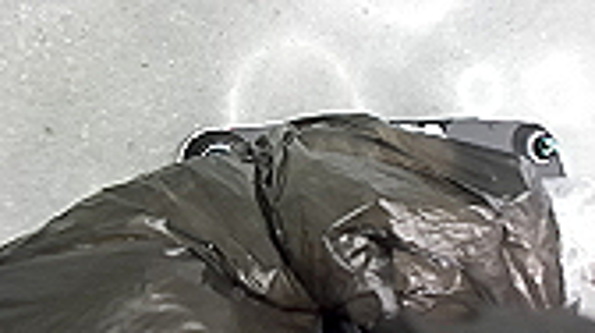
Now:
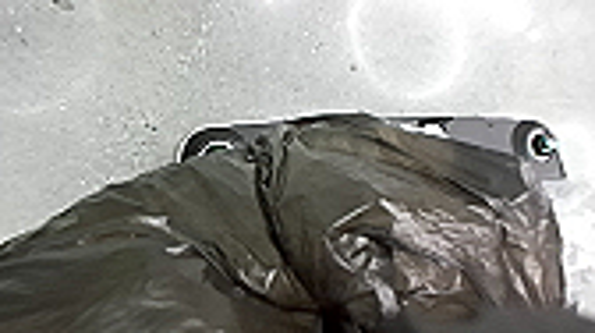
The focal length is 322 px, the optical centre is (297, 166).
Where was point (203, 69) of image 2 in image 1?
[203, 72]
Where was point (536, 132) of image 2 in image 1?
[536, 136]
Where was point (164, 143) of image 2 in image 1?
[163, 146]
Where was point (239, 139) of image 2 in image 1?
[239, 141]
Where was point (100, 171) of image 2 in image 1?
[98, 175]
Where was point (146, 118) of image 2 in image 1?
[145, 122]
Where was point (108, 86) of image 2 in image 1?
[106, 90]
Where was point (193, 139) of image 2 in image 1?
[193, 143]
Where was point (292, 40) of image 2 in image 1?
[291, 44]
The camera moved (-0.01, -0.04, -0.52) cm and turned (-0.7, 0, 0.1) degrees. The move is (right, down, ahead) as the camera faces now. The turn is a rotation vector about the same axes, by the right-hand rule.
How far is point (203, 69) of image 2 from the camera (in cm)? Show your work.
In image 1: (203, 72)
Lens distortion: small
Without the rotation = (203, 72) rotated by (0.7, 0, -0.1) degrees = (202, 68)
Disparity in x = 202 - 203 = -1 px, too small to triangulate
Depth by eye ≈ 74.8 cm
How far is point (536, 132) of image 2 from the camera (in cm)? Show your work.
In image 1: (536, 136)
Lens distortion: small
Without the rotation = (536, 136) rotated by (0.7, 0, -0.1) degrees = (536, 132)
Disparity in x = 536 - 536 = 0 px, too small to triangulate
Depth by eye ≈ 56.1 cm
